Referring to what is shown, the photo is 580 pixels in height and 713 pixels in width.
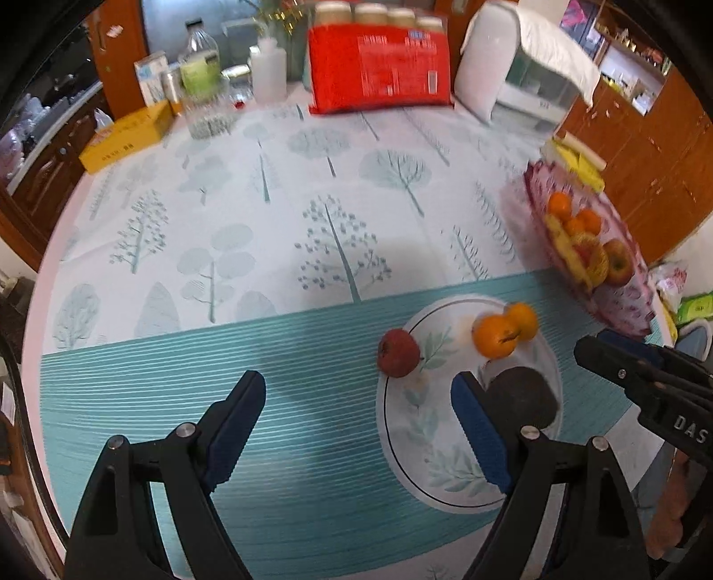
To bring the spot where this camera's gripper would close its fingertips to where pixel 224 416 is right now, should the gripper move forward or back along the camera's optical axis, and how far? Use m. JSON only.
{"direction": "back", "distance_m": 0.051}

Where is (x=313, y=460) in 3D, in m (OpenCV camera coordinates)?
(-0.031, 0.118, 0.178)

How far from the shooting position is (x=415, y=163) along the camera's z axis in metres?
0.330

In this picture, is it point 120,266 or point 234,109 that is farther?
point 234,109

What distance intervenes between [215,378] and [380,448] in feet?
0.462

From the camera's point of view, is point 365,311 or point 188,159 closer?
point 365,311

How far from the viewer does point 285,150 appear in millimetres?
315

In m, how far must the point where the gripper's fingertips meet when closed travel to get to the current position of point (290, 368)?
0.092

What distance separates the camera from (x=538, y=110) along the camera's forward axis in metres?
0.361

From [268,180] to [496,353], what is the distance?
0.300m

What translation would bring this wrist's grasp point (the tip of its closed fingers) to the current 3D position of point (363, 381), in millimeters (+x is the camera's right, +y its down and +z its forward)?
(7, 27, 78)

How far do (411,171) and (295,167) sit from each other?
0.147 metres

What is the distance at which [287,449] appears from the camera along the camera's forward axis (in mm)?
179

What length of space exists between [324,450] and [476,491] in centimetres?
13.5

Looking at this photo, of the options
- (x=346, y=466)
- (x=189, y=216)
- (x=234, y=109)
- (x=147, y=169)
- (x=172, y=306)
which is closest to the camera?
(x=346, y=466)

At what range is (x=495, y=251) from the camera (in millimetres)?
281

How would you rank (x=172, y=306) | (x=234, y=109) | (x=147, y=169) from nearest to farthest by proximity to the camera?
(x=172, y=306) → (x=147, y=169) → (x=234, y=109)

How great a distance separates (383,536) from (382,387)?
12.7 cm

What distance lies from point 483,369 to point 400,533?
160 millimetres

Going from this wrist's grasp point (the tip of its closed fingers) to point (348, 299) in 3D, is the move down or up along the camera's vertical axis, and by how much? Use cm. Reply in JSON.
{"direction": "up", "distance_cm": 3.7}

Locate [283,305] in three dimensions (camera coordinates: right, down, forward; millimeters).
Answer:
(-61, 3, 227)

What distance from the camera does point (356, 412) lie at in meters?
0.197

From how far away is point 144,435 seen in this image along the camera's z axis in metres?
0.162

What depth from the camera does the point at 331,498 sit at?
167mm

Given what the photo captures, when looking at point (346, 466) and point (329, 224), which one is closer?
point (346, 466)

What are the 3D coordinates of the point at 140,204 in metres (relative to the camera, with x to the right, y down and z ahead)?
(-0.280, -0.128, 0.259)

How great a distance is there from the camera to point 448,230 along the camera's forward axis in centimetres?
28.4
